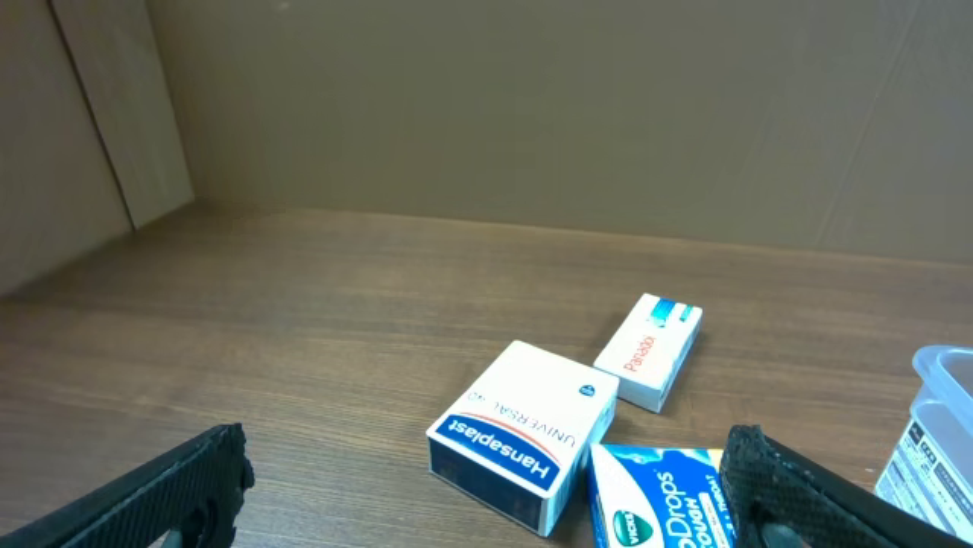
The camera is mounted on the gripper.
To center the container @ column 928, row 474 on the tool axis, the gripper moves 20 cm right and 11 cm down.
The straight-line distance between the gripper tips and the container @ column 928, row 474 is 25 cm.
